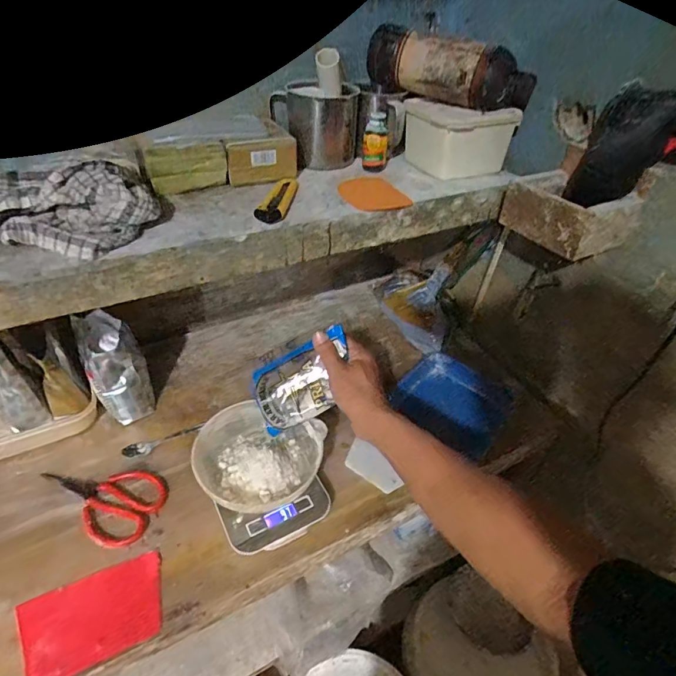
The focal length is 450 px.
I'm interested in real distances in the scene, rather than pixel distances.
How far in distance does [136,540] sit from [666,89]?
30.69 inches

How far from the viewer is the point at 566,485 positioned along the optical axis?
74.1 cm

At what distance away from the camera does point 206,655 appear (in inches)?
28.73

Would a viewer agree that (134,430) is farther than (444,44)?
Yes

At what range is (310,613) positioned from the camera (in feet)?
2.624

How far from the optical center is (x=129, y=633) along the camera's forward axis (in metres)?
0.484

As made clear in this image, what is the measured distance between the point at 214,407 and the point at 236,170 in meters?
0.373

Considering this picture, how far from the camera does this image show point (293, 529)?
56.9cm

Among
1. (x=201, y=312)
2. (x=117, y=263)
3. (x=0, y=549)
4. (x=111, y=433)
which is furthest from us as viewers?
(x=201, y=312)

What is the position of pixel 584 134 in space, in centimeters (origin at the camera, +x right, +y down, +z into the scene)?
(33.7, -27.8, 61.0)

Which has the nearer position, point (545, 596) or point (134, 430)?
point (545, 596)

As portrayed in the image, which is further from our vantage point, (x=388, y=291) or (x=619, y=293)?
(x=388, y=291)

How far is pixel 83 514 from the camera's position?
1.904 feet

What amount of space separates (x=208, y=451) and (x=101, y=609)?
0.680ft

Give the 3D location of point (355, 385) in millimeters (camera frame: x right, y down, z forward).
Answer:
(20, 55, 520)

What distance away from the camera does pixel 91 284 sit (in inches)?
18.40

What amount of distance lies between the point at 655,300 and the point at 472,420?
32.0 centimetres

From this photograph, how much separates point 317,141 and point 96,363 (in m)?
0.449

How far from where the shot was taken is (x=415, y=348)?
840 mm

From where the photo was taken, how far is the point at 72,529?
564mm

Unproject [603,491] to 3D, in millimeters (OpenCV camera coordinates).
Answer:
(415, 239, 698)

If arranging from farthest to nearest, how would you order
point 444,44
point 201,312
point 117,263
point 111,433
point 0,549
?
point 201,312
point 111,433
point 444,44
point 0,549
point 117,263

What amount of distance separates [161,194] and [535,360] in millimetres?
651
